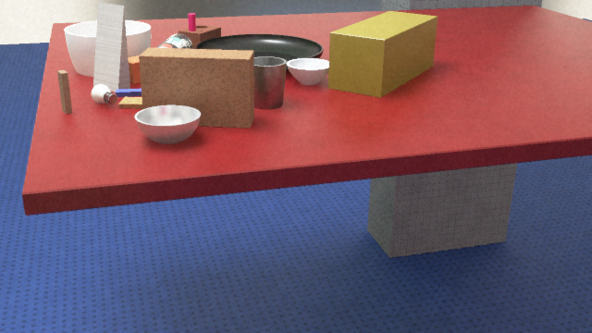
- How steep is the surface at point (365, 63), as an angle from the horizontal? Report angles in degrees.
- 90°
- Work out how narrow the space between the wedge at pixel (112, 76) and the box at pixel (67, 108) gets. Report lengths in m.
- 0.112 metres
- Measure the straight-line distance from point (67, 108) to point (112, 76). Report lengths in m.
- 0.136 metres
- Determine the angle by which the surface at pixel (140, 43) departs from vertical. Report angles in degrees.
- 5°
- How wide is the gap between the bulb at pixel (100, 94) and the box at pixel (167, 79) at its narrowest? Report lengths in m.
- 0.066 metres
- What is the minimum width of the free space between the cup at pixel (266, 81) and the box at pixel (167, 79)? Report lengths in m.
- 0.034 metres
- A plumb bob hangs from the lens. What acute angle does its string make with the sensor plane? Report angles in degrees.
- 23°
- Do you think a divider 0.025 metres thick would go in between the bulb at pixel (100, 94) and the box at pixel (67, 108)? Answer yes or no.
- yes
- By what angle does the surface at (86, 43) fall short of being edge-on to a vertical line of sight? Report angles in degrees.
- 2°
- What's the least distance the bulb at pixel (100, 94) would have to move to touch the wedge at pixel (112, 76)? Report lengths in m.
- 0.047 metres
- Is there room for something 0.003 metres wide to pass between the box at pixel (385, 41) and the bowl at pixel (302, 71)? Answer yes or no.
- yes
